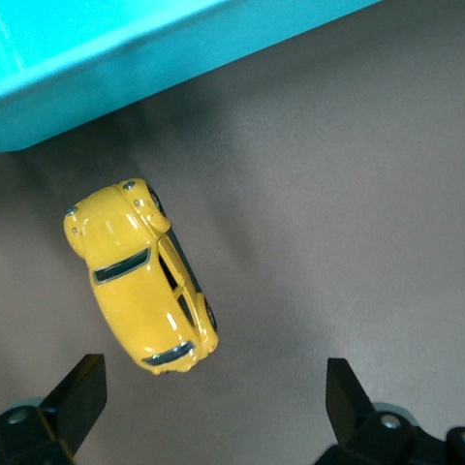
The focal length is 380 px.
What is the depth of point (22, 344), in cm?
21.2
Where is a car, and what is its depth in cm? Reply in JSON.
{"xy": [140, 292], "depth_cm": 17.5}
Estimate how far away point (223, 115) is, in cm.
19.4
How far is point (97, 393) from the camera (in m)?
0.15
